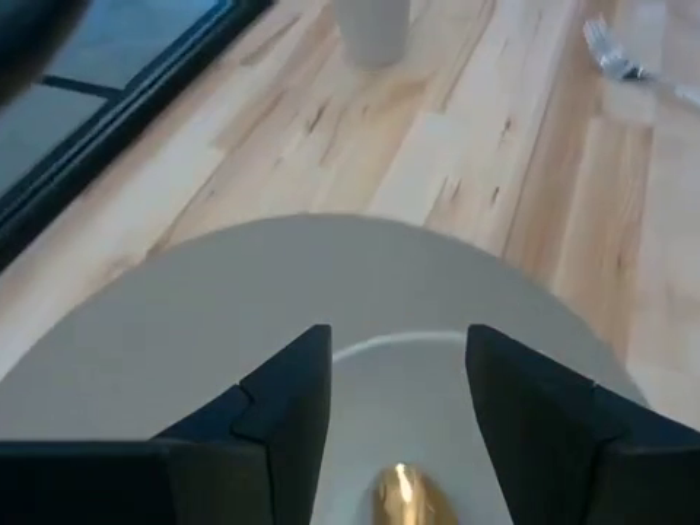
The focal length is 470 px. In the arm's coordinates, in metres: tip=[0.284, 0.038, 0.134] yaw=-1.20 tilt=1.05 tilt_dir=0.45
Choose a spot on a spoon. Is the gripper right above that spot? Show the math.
Spoon: at (409, 502)
Spot straight below the gripper: (423, 499)
Gap right in the image ≈ -0.006 m
Gap up in the image ≈ -0.001 m
Image right, in the arm's axes = (cos(yaw), sin(yaw)) = (cos(-1.20), sin(-1.20)) = (0.362, -0.932)
Image up, in the arm's axes = (-sin(yaw), cos(yaw)) = (0.932, 0.362)
Move = gap right × image right + gap up × image up = -0.006 × (0.362, -0.932) + (-0.001) × (0.932, 0.362) = (-0.003, 0.005) m
New position = tip + move = (0.284, 0.038) + (-0.003, 0.005) = (0.281, 0.043) m
Length of the move = √((-0.003)² + 0.005²) = 0.006 m
Lined up (within 0.02 m)? 0.006 < 0.02, so yes
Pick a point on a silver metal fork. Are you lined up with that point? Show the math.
Silver metal fork: at (623, 70)
Spot straight below the gripper: (423, 499)
Gap right in the image ≈ 0.198 m
Gap up in the image ≈ 0.327 m
Image right, in the arm's axes = (cos(yaw), sin(yaw)) = (cos(-1.20), sin(-1.20)) = (0.362, -0.932)
Image up, in the arm's axes = (-sin(yaw), cos(yaw)) = (0.932, 0.362)
Move = gap right × image right + gap up × image up = 0.198 × (0.362, -0.932) + 0.327 × (0.932, 0.362) = (0.376, -0.066) m
New position = tip + move = (0.284, 0.038) + (0.376, -0.066) = (0.660, -0.028) m
Length of the move = √(0.376² + (-0.066)²) = 0.382 m
Lined up (within 0.02 m)? 0.382 ≥ 0.02, so no
